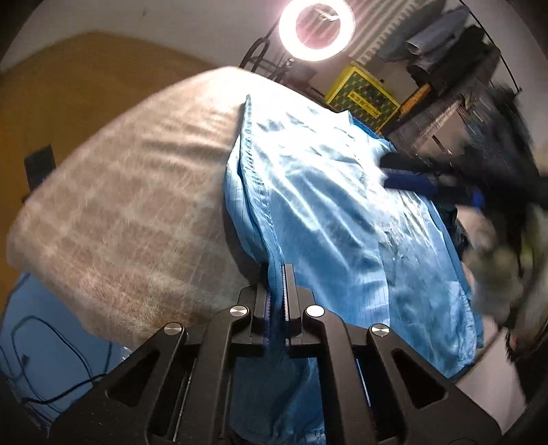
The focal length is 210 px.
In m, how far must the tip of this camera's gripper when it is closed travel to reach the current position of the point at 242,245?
0.05

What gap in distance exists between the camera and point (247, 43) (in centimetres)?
112.2

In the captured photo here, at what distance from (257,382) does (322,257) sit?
138mm

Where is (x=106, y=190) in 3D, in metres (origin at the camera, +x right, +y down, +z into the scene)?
(-0.153, -0.024, 0.147)

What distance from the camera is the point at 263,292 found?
0.345 feet

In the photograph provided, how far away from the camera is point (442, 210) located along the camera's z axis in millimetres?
553

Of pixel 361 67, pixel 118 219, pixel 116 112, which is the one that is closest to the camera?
pixel 118 219

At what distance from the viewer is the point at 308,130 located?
1.232ft

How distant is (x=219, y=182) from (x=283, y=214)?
0.07m

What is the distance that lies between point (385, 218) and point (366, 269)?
0.424 feet

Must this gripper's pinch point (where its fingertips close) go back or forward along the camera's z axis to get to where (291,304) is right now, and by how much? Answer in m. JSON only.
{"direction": "back", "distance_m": 0.035}

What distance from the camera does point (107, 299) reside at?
4.10 inches

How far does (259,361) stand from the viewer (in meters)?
0.12

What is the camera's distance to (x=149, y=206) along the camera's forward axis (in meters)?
0.16

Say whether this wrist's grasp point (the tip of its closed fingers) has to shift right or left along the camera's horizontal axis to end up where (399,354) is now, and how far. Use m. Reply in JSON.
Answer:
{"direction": "right", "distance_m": 0.048}

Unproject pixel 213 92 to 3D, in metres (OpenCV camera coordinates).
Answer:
(-0.112, -0.230, 0.331)

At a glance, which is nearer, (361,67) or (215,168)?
(215,168)

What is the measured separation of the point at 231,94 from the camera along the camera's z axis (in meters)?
0.35

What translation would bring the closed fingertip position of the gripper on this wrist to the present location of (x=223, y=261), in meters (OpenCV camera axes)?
(-0.041, 0.001, 0.034)

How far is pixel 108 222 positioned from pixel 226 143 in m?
0.17

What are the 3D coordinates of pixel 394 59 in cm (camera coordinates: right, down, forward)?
(53.6, -70.1, 62.6)

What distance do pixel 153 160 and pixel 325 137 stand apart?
0.32m

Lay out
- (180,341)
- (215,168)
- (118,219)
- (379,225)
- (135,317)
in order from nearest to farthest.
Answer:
1. (180,341)
2. (135,317)
3. (118,219)
4. (215,168)
5. (379,225)

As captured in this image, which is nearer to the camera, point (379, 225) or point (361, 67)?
point (379, 225)

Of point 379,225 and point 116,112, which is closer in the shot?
point 379,225

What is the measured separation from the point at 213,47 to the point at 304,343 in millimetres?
1767

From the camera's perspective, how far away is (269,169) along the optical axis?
257 mm
